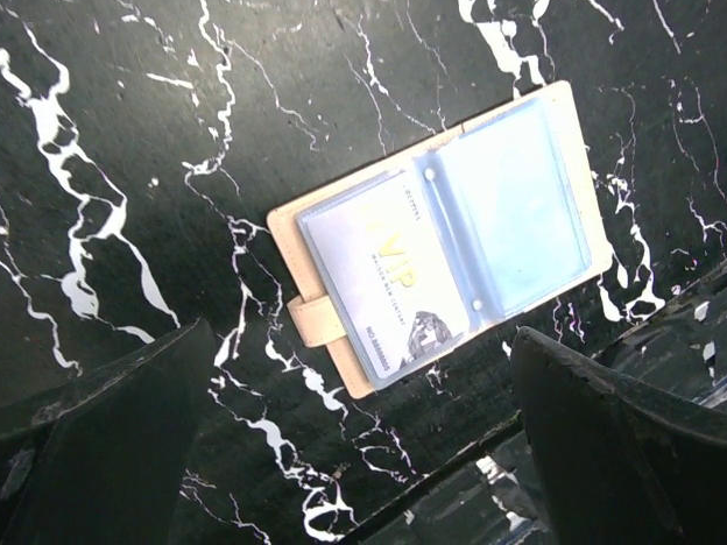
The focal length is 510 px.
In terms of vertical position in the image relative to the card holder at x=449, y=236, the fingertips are further down.
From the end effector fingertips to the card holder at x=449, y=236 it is 0.106 m.
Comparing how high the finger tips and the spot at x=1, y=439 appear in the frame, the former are higher.
